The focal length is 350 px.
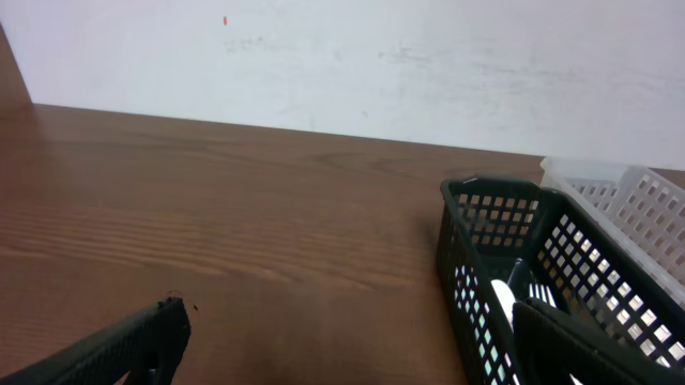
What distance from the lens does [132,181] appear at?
431mm

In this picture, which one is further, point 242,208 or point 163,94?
point 163,94

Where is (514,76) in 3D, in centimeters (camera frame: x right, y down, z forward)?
(26.5, -18.3, 54.3)

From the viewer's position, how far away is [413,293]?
0.32 meters

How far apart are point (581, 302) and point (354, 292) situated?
7.58 inches

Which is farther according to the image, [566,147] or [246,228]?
[566,147]

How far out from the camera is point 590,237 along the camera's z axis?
0.955 feet

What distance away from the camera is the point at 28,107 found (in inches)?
23.02

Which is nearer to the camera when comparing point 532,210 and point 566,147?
point 532,210

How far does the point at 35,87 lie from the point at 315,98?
1.568 feet

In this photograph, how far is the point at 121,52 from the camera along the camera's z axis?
549 mm

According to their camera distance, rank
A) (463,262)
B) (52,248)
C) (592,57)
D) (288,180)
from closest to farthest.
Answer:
1. (463,262)
2. (52,248)
3. (288,180)
4. (592,57)

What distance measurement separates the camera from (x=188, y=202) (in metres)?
0.41

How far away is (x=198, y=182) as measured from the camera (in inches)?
17.49

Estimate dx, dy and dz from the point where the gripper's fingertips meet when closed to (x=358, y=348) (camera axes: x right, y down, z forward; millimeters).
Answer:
(10, 87, 175)

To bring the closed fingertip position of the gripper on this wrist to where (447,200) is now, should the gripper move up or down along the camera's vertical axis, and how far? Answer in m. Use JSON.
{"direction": "up", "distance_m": 0.027}

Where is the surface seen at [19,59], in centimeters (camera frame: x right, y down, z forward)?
(-53.0, -21.7, 56.0)

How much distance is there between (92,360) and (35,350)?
0.868 feet

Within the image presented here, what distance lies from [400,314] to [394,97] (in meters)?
0.38

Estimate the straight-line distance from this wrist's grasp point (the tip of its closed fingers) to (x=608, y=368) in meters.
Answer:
0.06

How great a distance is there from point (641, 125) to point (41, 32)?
3.232 feet

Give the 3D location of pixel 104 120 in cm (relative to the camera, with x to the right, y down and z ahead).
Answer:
(-40.2, -12.1, 57.4)

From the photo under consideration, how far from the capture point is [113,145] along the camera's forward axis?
504 millimetres

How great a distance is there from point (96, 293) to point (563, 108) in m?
0.67

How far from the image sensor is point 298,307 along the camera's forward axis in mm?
297

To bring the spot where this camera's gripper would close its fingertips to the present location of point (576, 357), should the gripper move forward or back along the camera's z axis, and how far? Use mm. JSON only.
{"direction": "back", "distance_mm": 24}

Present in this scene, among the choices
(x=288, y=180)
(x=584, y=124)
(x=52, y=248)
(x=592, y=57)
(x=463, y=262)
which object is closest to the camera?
(x=463, y=262)
